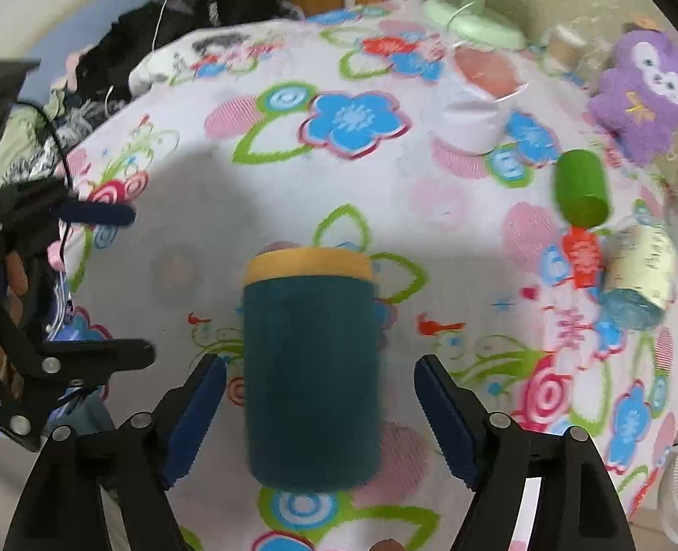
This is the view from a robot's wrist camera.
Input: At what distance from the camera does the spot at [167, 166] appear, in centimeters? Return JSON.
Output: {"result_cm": 21.6}
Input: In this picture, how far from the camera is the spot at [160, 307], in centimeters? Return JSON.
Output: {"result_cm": 17.7}
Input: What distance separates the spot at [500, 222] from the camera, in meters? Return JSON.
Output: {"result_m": 0.197}
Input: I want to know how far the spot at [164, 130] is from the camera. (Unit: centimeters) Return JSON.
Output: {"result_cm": 23.2}
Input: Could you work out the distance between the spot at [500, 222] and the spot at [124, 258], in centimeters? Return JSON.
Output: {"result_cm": 28.4}
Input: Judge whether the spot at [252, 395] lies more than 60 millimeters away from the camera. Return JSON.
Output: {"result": true}
